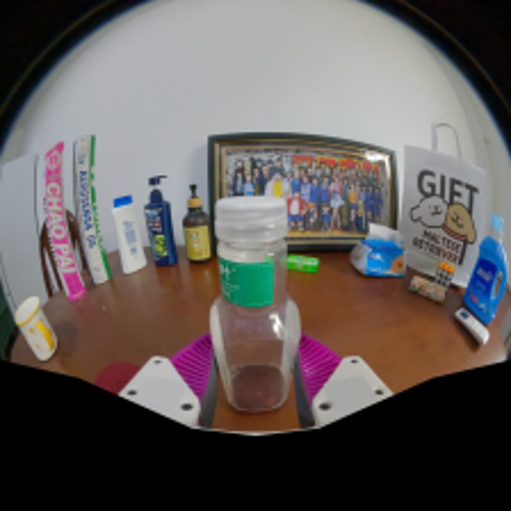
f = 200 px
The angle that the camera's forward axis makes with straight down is 67 degrees.
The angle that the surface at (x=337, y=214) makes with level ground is 80 degrees.
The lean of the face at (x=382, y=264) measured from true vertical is 22 degrees.
